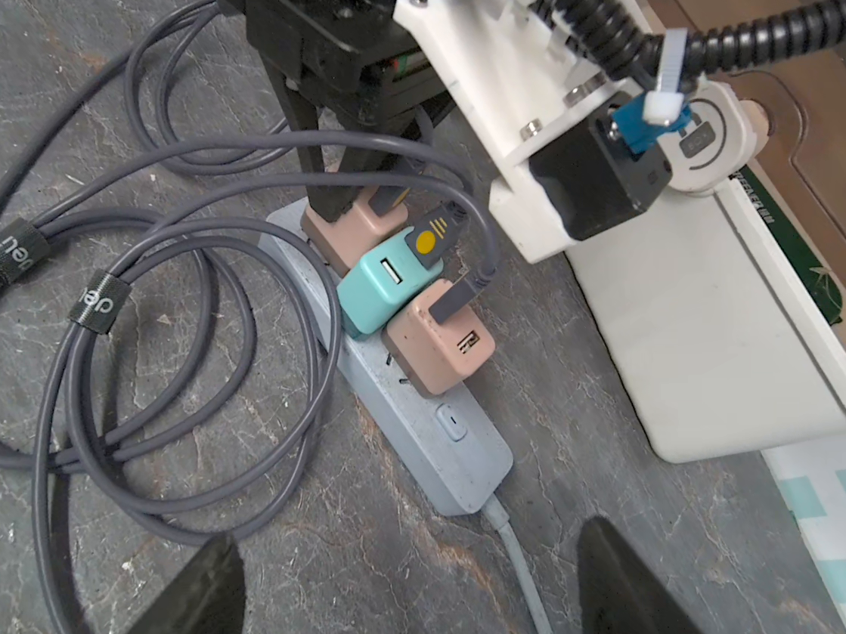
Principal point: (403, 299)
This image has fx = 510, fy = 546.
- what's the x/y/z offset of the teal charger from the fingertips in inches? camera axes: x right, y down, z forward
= [-0.2, -2.2, 5.1]
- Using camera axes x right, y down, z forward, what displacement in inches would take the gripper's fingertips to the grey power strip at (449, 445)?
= [0.9, 0.9, 6.3]
